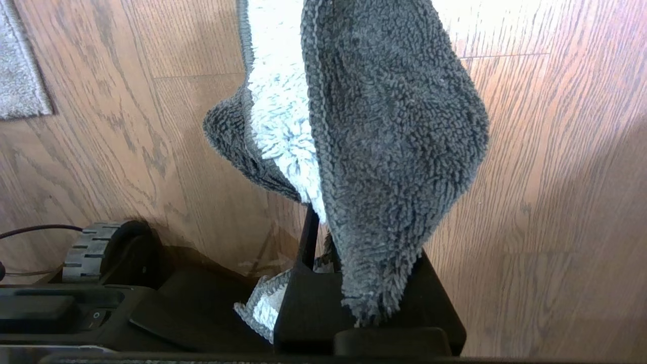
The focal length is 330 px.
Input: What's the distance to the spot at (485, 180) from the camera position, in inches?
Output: 18.7 inches.
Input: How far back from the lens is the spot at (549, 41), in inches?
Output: 15.6 inches.
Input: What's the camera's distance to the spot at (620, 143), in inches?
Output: 17.5 inches.
